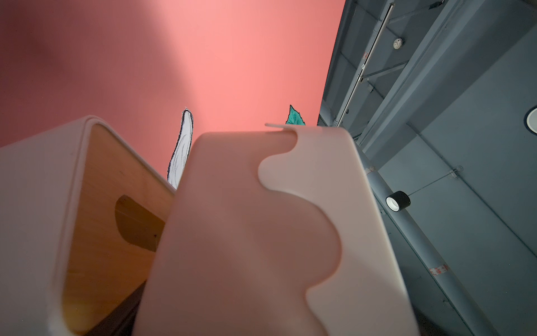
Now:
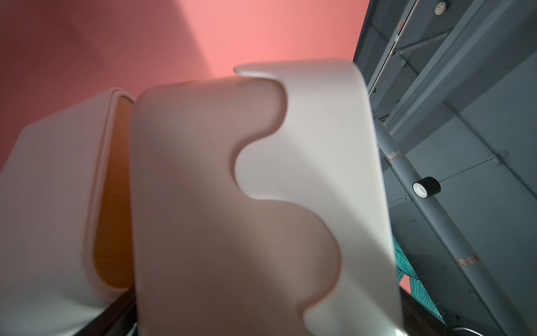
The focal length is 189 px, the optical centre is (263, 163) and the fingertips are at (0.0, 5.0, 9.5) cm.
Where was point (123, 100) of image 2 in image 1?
[99, 129]
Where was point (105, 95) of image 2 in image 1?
[78, 123]
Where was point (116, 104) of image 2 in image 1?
[90, 134]
